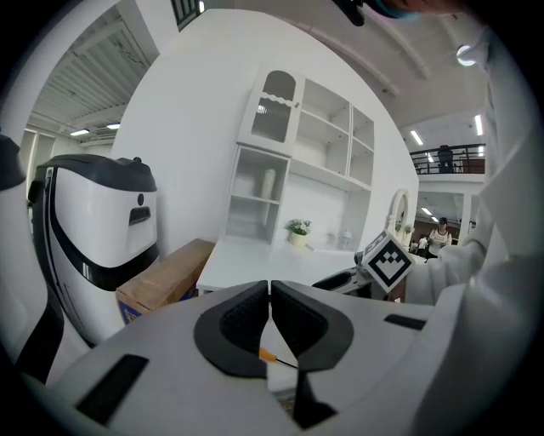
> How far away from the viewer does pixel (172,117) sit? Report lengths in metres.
0.649
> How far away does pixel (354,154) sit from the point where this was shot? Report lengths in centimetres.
91.5
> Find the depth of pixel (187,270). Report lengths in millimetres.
436
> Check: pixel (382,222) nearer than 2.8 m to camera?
yep
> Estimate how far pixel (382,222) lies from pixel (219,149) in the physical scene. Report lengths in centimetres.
177.4
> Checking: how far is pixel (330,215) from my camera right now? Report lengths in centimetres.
102.5
